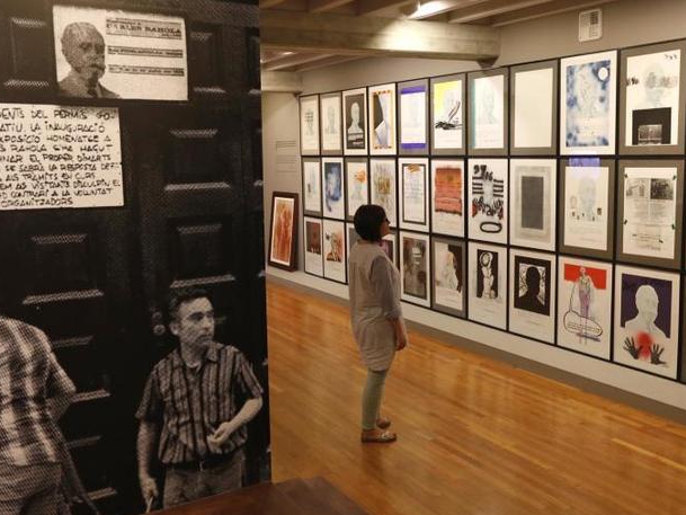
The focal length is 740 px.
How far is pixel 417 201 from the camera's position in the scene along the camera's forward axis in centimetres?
758

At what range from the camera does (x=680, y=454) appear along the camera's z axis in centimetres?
434

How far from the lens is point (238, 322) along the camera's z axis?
2.67 meters

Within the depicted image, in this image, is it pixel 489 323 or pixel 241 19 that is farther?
pixel 489 323

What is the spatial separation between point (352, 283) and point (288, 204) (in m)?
5.90

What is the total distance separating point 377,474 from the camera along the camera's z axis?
4.27 meters

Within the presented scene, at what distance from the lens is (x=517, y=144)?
623cm

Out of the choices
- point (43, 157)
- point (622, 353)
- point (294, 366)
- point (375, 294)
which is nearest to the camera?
point (43, 157)

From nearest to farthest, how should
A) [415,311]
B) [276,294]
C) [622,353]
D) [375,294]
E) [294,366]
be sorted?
[375,294] → [622,353] → [294,366] → [415,311] → [276,294]

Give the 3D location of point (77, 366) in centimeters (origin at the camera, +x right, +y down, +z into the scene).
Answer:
(-85, 35, 244)

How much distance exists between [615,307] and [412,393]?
167 cm

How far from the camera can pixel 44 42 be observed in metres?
2.26

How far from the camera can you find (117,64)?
7.79 feet

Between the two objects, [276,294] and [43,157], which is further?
[276,294]

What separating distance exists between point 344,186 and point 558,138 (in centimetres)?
357

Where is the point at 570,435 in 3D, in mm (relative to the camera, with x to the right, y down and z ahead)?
(1476, 1156, 4728)

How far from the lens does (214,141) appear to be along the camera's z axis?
253 cm

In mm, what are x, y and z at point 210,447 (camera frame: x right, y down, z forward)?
(-470, 677, 2677)

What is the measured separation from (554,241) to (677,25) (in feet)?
6.20

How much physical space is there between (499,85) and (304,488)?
4.70 meters

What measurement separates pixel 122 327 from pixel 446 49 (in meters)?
4.39

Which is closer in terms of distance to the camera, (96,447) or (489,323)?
(96,447)

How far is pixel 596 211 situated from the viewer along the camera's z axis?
5.53 meters
